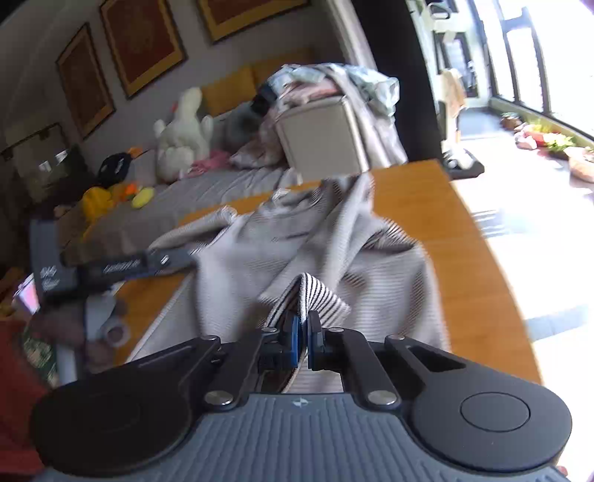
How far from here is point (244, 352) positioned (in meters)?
0.08

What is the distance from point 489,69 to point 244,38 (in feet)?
10.66

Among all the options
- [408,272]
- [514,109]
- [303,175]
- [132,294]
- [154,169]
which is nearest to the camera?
[408,272]

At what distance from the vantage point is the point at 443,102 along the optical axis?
127.4 centimetres

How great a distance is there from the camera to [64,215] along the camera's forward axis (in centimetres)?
175.3

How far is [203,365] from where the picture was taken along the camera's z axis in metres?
0.07

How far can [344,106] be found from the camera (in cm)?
75.4

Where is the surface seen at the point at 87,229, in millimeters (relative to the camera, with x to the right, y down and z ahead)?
(-1555, -167, 1584)

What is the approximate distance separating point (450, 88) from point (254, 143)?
1.16 metres

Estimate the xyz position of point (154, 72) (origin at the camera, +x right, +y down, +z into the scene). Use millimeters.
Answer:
(-1084, -1342, 1524)

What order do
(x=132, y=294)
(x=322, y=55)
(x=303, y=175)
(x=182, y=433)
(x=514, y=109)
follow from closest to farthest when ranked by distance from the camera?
(x=182, y=433) < (x=132, y=294) < (x=303, y=175) < (x=322, y=55) < (x=514, y=109)

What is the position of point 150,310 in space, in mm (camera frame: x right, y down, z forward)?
(-214, 84, 350)

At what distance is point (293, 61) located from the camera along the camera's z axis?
1.32 m

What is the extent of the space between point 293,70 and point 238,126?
0.70 m

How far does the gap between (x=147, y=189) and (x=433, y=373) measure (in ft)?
5.86

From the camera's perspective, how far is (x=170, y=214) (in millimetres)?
1164

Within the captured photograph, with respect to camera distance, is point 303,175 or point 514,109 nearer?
point 303,175

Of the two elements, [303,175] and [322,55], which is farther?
[322,55]

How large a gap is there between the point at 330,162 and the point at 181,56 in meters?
1.51

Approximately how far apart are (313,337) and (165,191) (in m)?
1.56

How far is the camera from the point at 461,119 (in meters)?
2.52

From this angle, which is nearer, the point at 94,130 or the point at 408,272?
the point at 408,272

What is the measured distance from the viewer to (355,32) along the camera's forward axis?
0.89m
